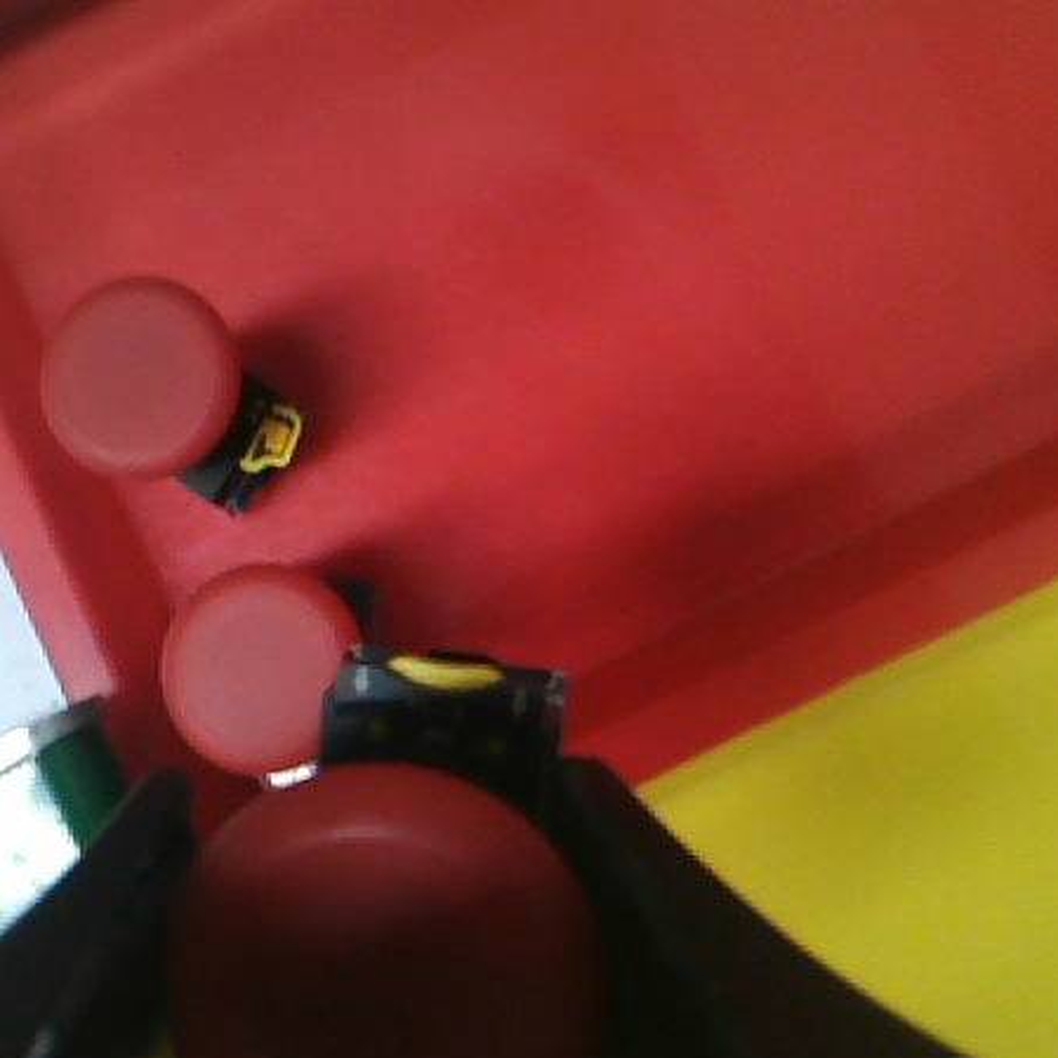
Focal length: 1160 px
> In the robot's view, is the red button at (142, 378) wider than 2 cm? True or false?
true
> Horizontally, relative to the red tray at (696, 335), is the red button left or right in the picture?
left
